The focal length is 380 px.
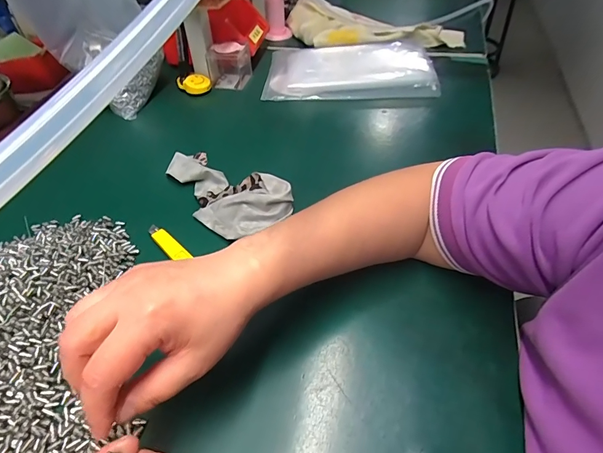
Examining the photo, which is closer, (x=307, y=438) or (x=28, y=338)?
(x=307, y=438)

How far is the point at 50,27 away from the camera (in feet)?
1.816

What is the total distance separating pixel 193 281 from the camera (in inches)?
8.71

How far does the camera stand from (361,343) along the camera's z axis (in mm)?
304

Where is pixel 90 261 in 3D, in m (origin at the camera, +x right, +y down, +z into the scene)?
(-0.208, 0.035, 0.356)

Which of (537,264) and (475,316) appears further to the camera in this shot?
(475,316)

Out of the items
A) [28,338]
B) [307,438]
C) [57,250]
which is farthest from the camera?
[57,250]

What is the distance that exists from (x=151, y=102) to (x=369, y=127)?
358mm

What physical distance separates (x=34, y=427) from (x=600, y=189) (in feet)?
1.321

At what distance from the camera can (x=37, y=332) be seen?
11.78 inches

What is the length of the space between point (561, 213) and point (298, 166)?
1.133 ft

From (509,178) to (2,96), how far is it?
647 millimetres

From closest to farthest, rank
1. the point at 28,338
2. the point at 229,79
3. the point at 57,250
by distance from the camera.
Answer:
the point at 28,338, the point at 57,250, the point at 229,79

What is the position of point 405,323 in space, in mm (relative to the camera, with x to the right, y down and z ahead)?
(85, 81, 315)

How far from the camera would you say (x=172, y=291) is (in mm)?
207

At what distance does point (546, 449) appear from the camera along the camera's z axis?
22.9 centimetres

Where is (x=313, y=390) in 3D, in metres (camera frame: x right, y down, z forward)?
(0.008, 0.124, 0.279)

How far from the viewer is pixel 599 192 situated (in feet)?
0.759

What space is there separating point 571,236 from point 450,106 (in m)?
0.348

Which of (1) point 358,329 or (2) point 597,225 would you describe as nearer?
(2) point 597,225

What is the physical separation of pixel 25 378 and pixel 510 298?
0.395 m

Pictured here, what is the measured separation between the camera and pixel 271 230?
0.274m

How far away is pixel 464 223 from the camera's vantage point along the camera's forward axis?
0.971 ft
